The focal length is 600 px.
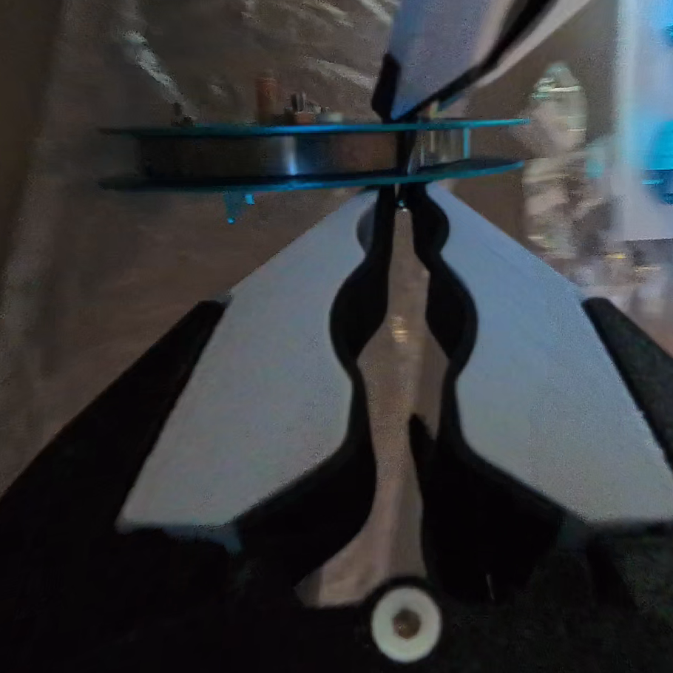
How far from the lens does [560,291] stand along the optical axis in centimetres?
9.2

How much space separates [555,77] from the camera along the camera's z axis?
0.310 m

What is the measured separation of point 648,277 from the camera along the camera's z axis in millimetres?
398

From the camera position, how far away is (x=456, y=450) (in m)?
0.073

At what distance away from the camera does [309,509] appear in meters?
0.073

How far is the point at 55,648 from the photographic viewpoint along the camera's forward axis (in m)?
0.063

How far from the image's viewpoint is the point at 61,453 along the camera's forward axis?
3.13 inches

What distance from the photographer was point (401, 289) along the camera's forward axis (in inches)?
11.01
